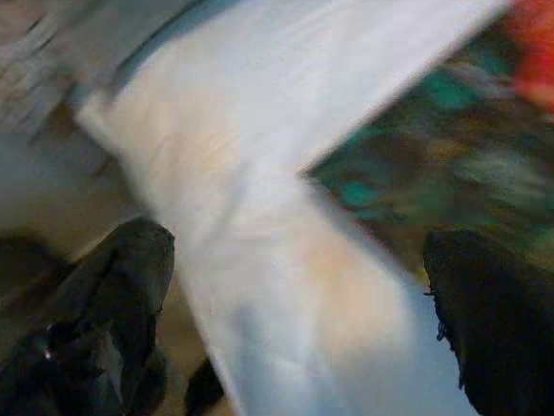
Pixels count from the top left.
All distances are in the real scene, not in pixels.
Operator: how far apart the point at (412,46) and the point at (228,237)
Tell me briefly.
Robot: My estimate is 13.4 centimeters.
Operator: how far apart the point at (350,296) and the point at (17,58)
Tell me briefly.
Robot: My estimate is 26.4 centimeters.
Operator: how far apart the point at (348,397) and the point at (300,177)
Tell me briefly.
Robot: My estimate is 9.6 centimeters.
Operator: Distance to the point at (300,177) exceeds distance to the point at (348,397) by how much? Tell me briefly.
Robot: My estimate is 3.6 centimeters.
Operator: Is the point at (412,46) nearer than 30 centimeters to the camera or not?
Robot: Yes
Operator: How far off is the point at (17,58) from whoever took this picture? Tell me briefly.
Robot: Its depth is about 25.8 centimeters.
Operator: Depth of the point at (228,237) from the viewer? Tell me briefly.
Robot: About 19.9 centimeters from the camera.
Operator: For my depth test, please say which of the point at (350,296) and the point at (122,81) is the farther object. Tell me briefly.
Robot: The point at (122,81) is more distant.
